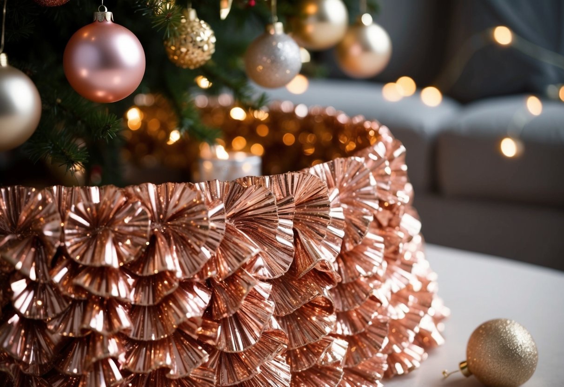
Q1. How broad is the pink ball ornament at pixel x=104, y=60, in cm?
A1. Best guess: 7.0 centimeters.

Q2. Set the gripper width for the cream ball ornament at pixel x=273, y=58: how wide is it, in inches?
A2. It measures about 2.3 inches.

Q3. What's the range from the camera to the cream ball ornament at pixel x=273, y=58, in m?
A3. Depth: 0.892 meters.

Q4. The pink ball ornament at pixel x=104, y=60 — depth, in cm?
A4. 74.4 centimeters from the camera.

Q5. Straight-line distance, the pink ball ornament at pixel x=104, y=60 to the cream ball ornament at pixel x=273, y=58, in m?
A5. The distance is about 0.207 meters.

